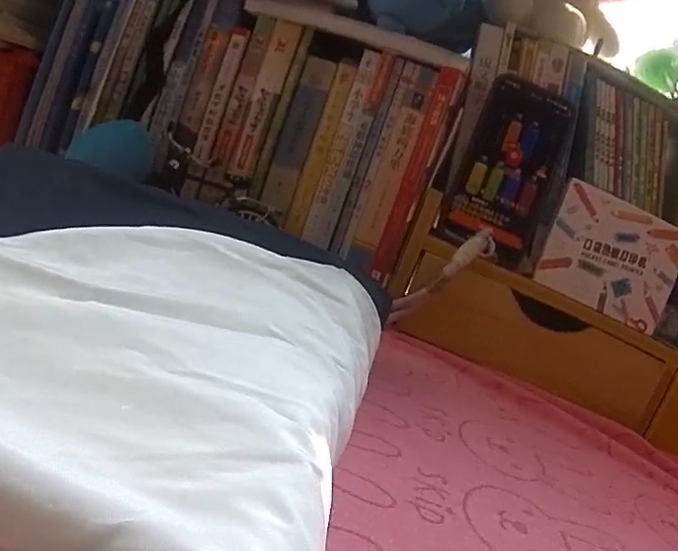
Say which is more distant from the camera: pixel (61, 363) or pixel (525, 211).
Pixel (525, 211)
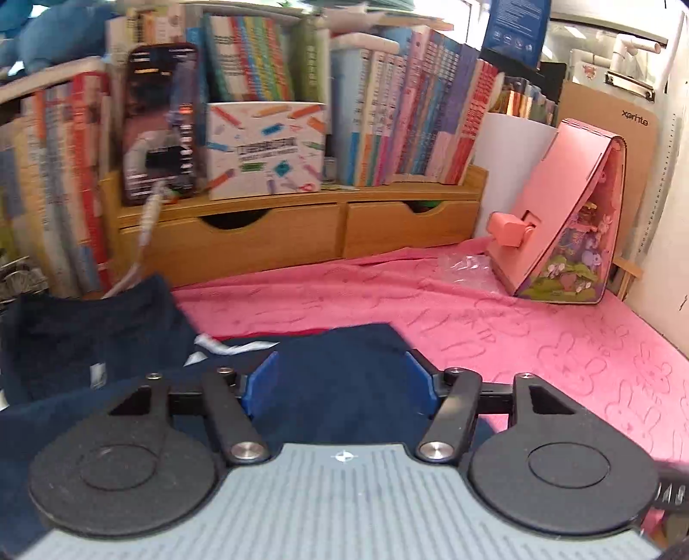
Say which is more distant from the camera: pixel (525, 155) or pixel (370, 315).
Pixel (525, 155)
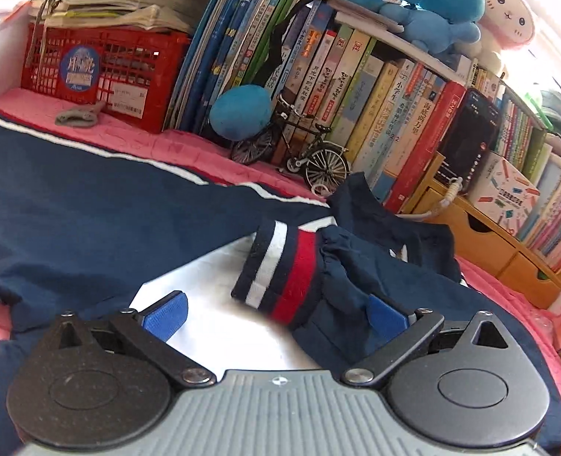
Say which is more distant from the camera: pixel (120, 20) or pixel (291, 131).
Pixel (291, 131)
